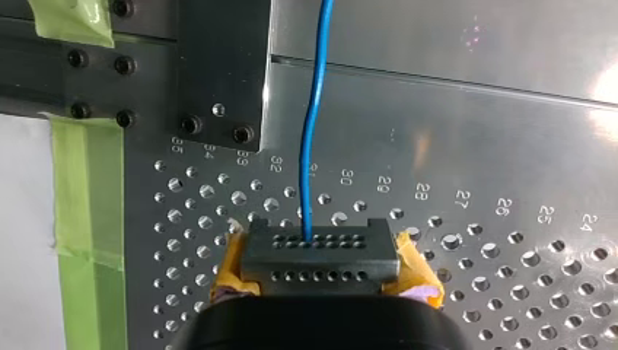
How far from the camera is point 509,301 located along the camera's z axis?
0.236 meters

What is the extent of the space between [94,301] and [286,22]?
228 mm

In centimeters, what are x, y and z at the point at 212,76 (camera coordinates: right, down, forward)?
(-5.2, -5.8, 23.1)

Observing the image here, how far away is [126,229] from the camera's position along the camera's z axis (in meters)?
0.280

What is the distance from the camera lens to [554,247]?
0.222 m

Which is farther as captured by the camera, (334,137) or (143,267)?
(143,267)

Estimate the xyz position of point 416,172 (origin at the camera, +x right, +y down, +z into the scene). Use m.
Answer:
(0.054, -0.007, 0.226)

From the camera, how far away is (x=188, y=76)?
0.235m

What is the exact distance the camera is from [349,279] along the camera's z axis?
0.113 metres

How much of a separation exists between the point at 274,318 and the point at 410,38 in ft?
0.549

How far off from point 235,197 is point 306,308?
0.180 m

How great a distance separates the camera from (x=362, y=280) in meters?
0.113

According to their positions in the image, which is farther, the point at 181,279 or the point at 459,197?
the point at 181,279

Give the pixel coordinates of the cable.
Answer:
[309, 131]

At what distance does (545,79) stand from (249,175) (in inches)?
6.10

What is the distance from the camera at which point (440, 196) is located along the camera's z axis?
0.745 ft

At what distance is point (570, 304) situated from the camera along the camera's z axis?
0.229 metres

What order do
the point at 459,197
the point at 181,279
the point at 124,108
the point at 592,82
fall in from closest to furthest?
the point at 592,82 < the point at 459,197 < the point at 124,108 < the point at 181,279
